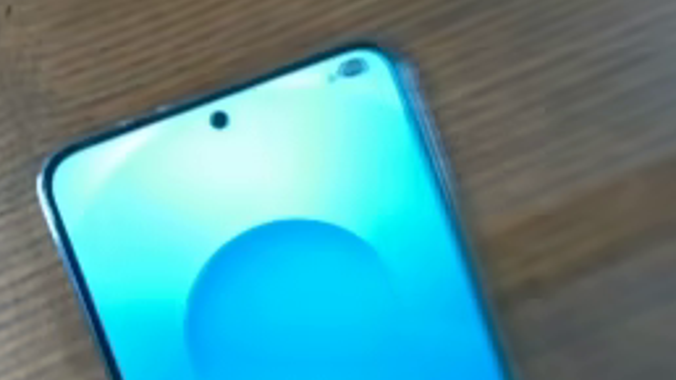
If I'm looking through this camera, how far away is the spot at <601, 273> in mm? 175 mm.
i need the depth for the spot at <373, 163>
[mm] 158 mm.
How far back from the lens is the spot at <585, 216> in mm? 174 mm.
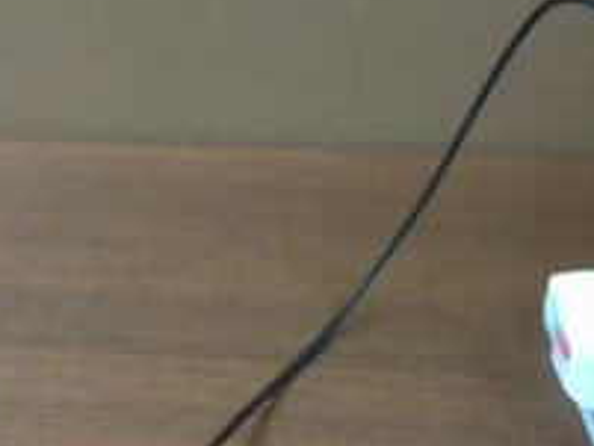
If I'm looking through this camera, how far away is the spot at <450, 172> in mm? 597 mm.
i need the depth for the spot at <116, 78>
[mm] 622 mm.
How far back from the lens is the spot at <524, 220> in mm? 543 mm.
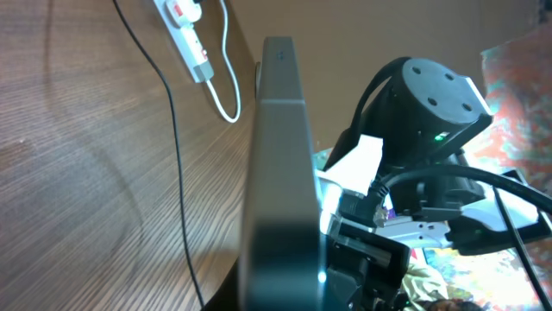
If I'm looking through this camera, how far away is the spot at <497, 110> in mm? 2208 mm.
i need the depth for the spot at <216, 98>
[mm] 583 mm.
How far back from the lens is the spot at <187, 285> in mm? 63 mm.
